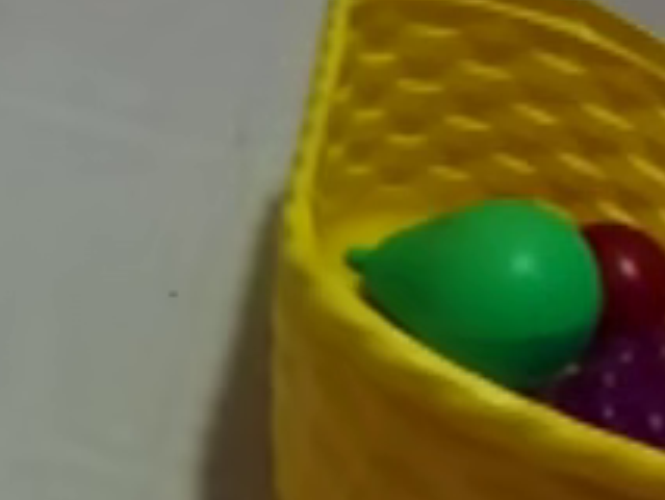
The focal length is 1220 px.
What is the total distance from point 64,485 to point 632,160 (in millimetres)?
239

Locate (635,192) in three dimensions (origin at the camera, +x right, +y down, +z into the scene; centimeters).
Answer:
(11.3, -2.3, 44.4)

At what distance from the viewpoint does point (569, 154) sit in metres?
0.45

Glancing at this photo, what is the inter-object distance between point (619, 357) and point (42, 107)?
23.9 cm

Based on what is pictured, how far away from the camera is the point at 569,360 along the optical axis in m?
0.38

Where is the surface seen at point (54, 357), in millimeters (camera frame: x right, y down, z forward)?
(-85, 33, 364)

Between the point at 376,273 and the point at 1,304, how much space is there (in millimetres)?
124

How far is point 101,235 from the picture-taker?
0.41 m

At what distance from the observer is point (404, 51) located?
16.26 inches

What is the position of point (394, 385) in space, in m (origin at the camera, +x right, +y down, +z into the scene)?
(0.013, 0.028, 0.251)

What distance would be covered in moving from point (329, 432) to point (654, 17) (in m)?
0.44

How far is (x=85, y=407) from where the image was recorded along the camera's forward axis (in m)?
0.35

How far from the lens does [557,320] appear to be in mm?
371

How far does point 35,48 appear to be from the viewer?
0.49m

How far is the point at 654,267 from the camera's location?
16.43 inches

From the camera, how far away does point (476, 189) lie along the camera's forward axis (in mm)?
451
